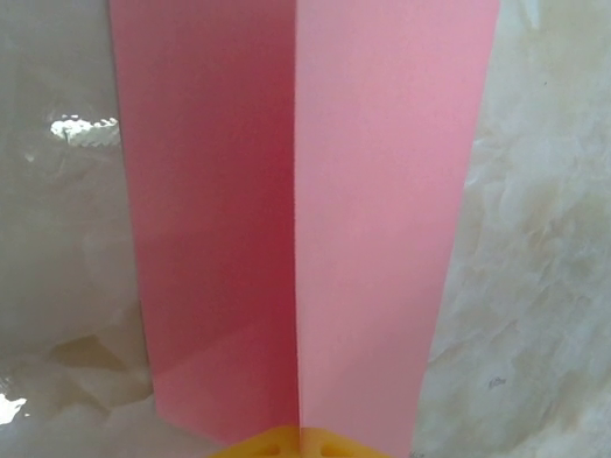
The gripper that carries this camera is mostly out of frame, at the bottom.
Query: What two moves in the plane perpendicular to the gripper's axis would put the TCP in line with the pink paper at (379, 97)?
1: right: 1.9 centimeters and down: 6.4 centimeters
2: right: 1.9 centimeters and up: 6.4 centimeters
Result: 2
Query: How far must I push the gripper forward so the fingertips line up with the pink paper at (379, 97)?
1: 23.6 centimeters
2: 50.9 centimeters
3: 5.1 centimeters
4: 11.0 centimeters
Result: 3
